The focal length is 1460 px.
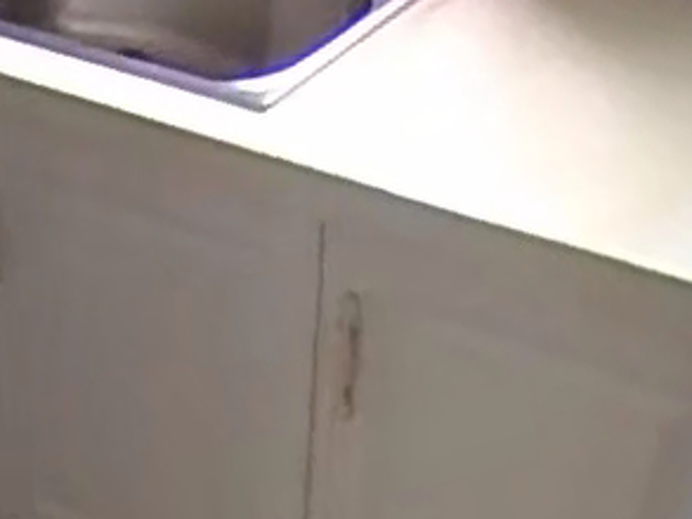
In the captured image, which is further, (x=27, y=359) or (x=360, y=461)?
(x=27, y=359)

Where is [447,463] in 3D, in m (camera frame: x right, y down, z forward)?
(0.088, 0.185, 1.376)

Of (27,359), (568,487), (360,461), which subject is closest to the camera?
(568,487)

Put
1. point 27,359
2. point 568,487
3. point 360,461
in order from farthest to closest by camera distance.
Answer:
1. point 27,359
2. point 360,461
3. point 568,487

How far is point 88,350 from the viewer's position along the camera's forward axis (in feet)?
5.28

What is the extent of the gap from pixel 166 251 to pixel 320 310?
0.18 metres

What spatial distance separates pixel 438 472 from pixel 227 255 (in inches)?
10.92

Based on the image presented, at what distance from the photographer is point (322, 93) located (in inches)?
51.72

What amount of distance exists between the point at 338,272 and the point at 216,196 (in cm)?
13.5

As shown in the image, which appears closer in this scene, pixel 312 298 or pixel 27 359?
pixel 312 298

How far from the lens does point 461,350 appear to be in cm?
128.5

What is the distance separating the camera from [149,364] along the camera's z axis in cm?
157.7

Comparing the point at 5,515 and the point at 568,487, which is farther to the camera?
the point at 5,515

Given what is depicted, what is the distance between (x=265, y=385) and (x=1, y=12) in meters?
0.53

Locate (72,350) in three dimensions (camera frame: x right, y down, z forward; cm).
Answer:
(-30.4, 10.2, 161.1)

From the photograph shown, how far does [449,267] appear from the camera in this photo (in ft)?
4.01

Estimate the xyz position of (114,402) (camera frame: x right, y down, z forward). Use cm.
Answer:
(-25.9, 16.1, 162.9)

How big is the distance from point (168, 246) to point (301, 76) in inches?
8.77

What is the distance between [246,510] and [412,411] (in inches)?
12.17

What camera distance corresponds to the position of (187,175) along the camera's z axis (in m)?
1.35

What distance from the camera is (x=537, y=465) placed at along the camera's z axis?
1.32 metres

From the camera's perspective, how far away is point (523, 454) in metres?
1.32

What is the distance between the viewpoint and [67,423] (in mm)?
1678
